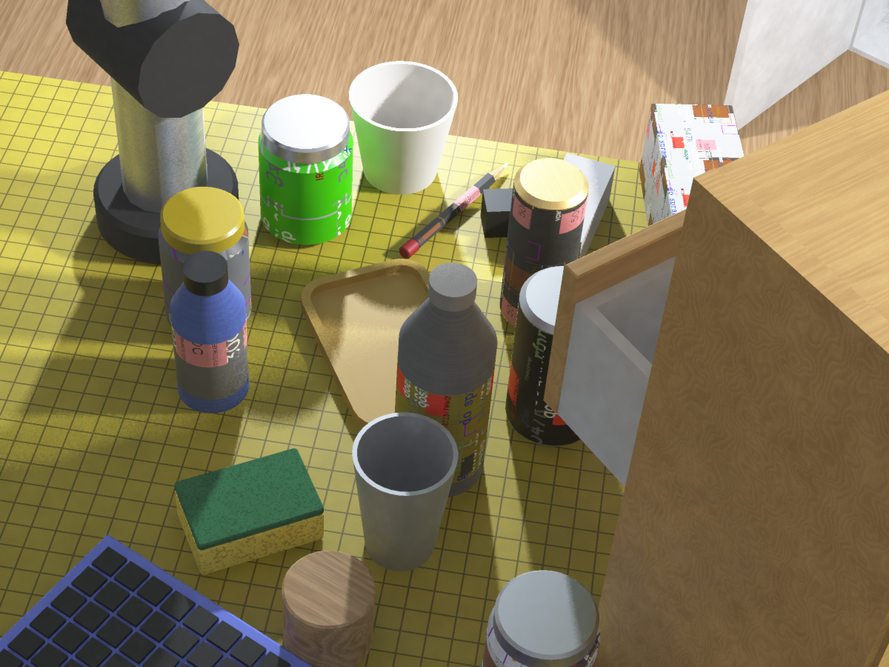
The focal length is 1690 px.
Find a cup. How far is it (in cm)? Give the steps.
Location: (405, 468)
Edges: (359, 497), (450, 484)
Size in pixels = √((450 - 359)² + (497 - 484)²) = 92 px
True size ≈ 5.9 cm
Depth = focal length × true size / size in pixels = 1690 × 5.9 / 92 = 108.4 cm
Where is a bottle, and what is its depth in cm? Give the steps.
Location: (210, 336)
Edges: (173, 333), (246, 329)
Size in pixels = √((246 - 173)² + (333 - 329)²) = 73 px
True size ≈ 5.0 cm
Depth = focal length × true size / size in pixels = 1690 × 5.0 / 73 = 115.8 cm
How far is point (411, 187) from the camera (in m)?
1.358
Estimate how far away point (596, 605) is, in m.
0.962
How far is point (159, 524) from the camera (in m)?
1.133
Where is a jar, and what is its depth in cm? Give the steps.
Location: (305, 170)
Edges: (305, 95), (305, 244)
Size in pixels = 244 - 95 = 149 px
True size ≈ 11.4 cm
Depth = focal length × true size / size in pixels = 1690 × 11.4 / 149 = 129.3 cm
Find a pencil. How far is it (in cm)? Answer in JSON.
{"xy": [450, 213], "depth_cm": 133.8}
